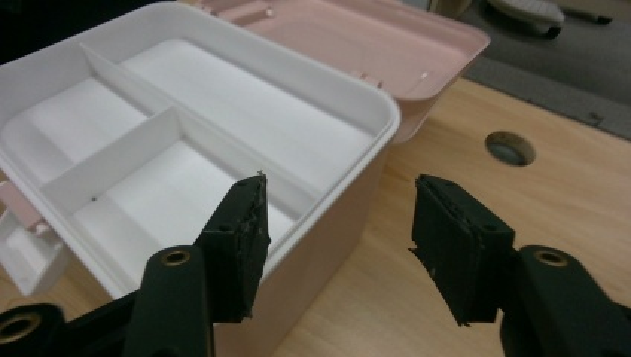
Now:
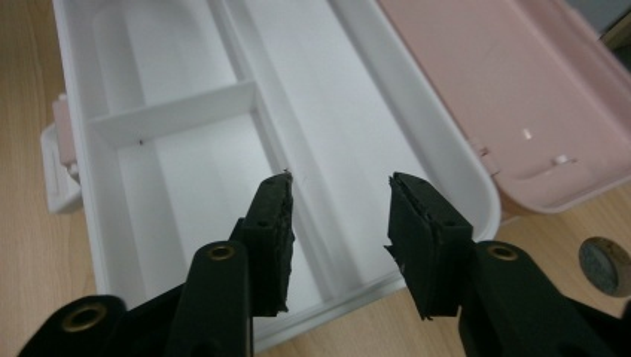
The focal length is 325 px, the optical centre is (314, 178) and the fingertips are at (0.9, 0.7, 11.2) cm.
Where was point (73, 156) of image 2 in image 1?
[38, 217]
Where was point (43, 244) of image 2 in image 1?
out of view
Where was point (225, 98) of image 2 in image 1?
[150, 132]
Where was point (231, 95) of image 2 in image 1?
[155, 128]
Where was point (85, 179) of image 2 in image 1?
[60, 226]
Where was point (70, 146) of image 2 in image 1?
[31, 211]
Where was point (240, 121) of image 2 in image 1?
[176, 148]
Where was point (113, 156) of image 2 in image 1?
[74, 219]
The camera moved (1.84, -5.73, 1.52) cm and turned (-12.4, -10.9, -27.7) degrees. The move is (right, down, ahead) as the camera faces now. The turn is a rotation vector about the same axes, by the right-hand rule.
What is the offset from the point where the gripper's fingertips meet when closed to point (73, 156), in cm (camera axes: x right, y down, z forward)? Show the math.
In image 1: (38, 217)
Lens distortion: small
Without the rotation = (38, 217) rotated by (12.4, 10.9, 27.7) degrees = (149, 41)
Shift in y = 41 - 156 = -115 px
Pixels from centre = 41 - 178 = -137 px
Depth = (focal length × move down - pixels from centre × move ahead) / shift = (325 × (-5.73) - (-137) × 1.52) / (-115) = (-1862.25 - (-208.24)) / (-115) = -1654.01 / (-115) = 14.4 cm
Right of the camera = (x - centre x) × depth / focal length = (73 - 314) × 14.4 / 325 = -10.7 cm
Down from the camera = (y - centre y) × depth / focal length = (156 - 178) × 14.4 / 325 = -1.0 cm
Offset = (right, down, depth) - fingertips = (-10.7, -1.0, 14.4) - (0.9, 0.7, 11.2) = (-11.6, -1.7, 3.2) cm
Would closing now pinch that exact spot? no
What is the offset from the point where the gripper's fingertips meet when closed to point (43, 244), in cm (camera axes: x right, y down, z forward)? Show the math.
In image 1: out of view, so can't triangulate
Depth by eye ≈ 23.2 cm
Right of the camera ≈ -19.6 cm
Down from the camera ≈ 4.8 cm
Offset = (right, down, depth) - fingertips = (-19.6, 4.8, 23.2) - (0.9, 0.7, 11.2) = (-20.5, 4.1, 12.0) cm
Would closing now pinch that exact spot? no
